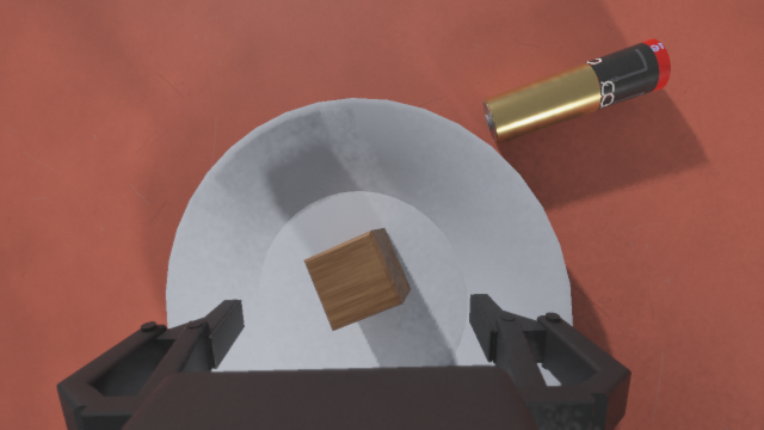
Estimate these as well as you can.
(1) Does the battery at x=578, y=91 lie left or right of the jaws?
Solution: Right
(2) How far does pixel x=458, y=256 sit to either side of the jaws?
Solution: 4.7 cm right
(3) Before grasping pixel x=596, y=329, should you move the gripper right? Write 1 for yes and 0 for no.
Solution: 1
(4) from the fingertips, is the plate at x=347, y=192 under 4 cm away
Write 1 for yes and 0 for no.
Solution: 0
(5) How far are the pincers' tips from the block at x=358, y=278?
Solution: About 1.3 cm
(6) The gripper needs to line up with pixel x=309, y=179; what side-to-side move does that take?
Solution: 2.6 cm left
